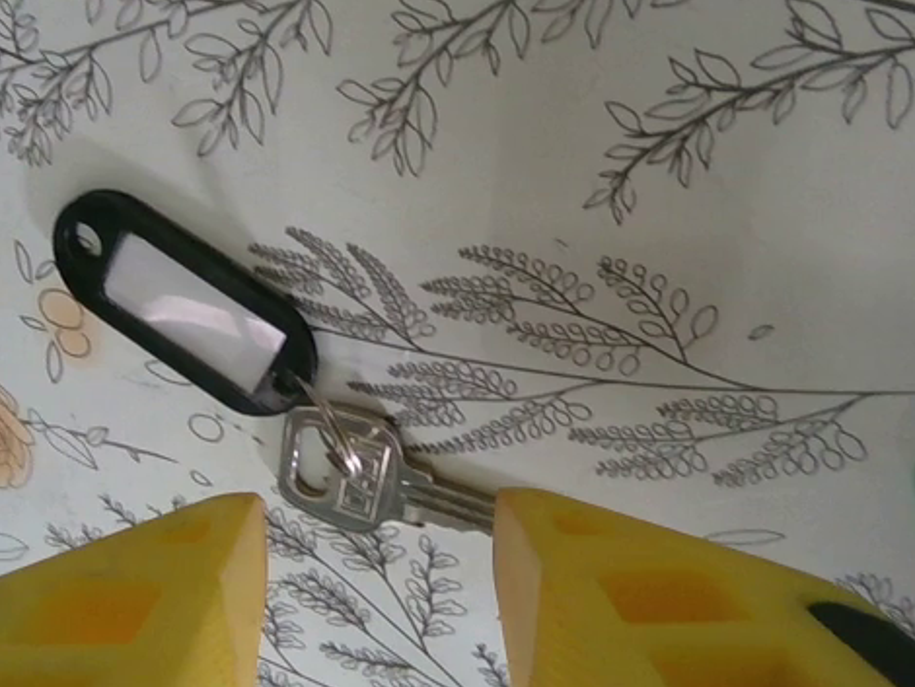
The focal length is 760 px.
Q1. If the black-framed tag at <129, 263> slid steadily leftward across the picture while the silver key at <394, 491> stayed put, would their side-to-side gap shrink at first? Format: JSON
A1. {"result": "no"}

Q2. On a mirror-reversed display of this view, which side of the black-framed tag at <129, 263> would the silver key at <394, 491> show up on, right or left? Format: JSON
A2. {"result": "left"}

